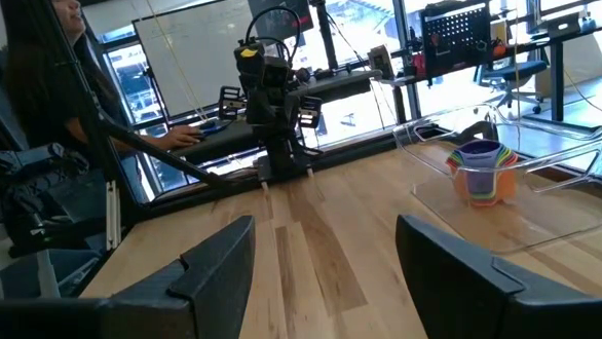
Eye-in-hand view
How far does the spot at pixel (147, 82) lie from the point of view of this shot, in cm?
332 cm or so.

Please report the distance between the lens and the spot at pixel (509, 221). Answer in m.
Depth: 0.41 m.

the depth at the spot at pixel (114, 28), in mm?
About 3207 mm.

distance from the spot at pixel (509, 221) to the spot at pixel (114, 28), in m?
roughly 3.77 m

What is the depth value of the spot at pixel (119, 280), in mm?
512 mm or so.

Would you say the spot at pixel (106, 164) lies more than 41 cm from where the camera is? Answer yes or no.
Yes

